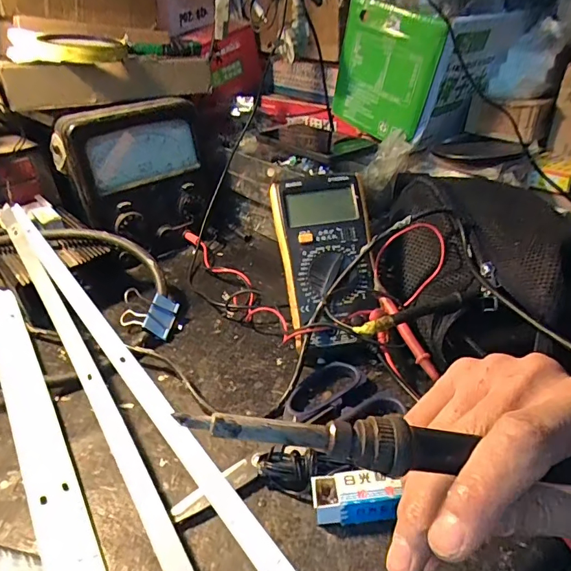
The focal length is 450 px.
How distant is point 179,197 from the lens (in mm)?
574

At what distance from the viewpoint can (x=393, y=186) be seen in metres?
0.515

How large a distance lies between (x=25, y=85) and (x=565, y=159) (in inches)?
23.23

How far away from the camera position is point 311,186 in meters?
0.422

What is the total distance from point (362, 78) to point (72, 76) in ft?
1.096

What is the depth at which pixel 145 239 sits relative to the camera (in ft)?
1.835

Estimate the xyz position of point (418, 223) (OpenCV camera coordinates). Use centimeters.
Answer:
(11.1, -5.2, 37.7)

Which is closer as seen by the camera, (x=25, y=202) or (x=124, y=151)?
(x=124, y=151)

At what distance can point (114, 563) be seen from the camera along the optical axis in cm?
25.6

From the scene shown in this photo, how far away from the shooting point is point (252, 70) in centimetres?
72.4

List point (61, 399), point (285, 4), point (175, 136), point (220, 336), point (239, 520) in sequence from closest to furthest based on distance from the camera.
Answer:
point (239, 520) → point (61, 399) → point (220, 336) → point (285, 4) → point (175, 136)

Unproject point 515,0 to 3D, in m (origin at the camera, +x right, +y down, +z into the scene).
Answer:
(0.234, -0.290, 0.460)

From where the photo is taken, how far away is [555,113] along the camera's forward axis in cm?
48.9

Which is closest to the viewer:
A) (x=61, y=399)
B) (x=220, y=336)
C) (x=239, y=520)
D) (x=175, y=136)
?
(x=239, y=520)

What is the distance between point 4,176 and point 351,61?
0.457 m

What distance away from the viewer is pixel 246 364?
396 millimetres

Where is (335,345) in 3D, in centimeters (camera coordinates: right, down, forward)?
(4.2, 5.1, 38.0)

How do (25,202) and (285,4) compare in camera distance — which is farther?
(25,202)

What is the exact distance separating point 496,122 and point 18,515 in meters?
0.582

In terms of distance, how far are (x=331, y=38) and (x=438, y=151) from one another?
23.4 centimetres

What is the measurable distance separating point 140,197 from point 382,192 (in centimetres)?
28.7

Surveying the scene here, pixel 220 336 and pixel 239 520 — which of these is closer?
pixel 239 520

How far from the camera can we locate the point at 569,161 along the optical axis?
0.478 meters
